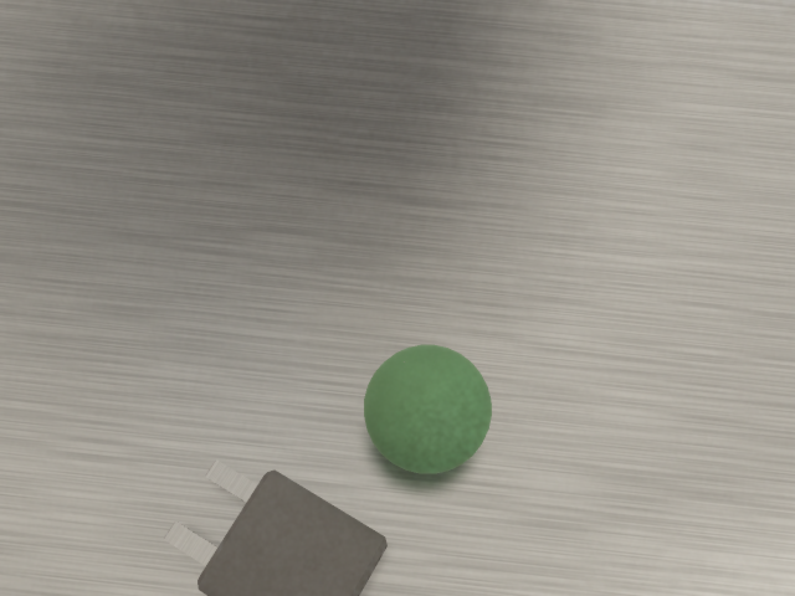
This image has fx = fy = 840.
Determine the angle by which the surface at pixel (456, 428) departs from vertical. 51°.
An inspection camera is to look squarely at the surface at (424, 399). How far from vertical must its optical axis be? 9°.
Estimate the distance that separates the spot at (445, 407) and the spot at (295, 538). 6.1 centimeters.
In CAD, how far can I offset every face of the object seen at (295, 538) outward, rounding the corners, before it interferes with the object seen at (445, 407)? 2.0 centimeters.
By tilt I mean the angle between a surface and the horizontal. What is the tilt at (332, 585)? 0°.
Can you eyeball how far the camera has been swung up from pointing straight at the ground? 21°.
